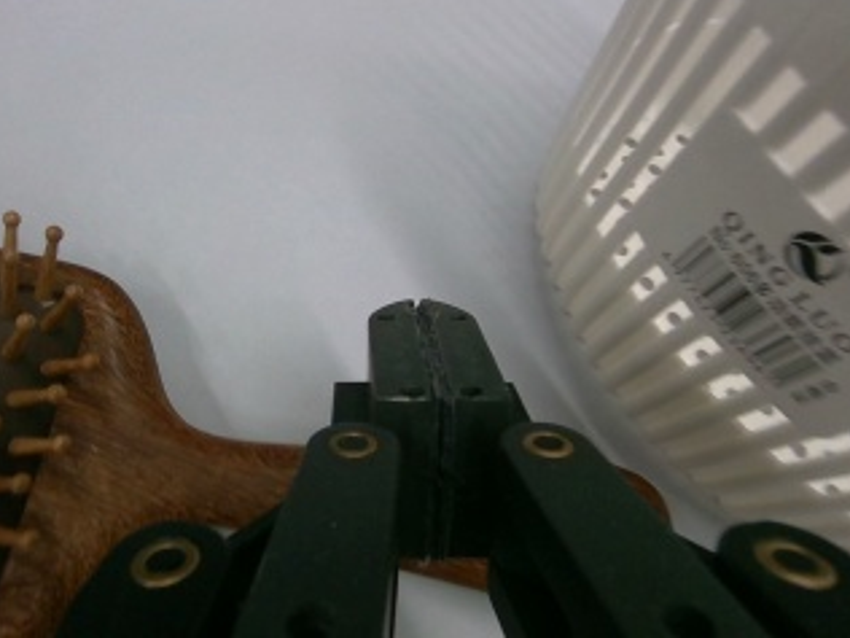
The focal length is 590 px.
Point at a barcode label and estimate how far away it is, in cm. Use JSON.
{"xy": [770, 348], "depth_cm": 9.4}
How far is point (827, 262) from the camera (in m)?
0.08
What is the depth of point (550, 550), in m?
0.06
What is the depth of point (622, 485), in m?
0.06
